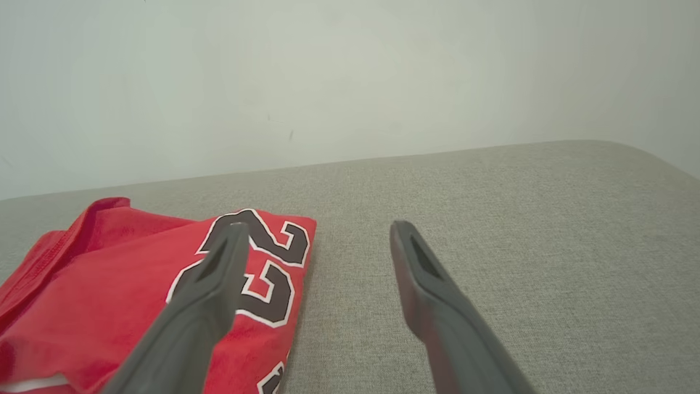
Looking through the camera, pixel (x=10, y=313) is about 20 centimeters away.
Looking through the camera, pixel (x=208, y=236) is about 25 centimeters away.
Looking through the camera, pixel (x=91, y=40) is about 57 centimeters away.
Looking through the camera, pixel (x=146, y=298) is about 21 centimeters away.
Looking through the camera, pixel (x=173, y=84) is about 60 centimeters away.
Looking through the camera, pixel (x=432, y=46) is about 57 centimeters away.
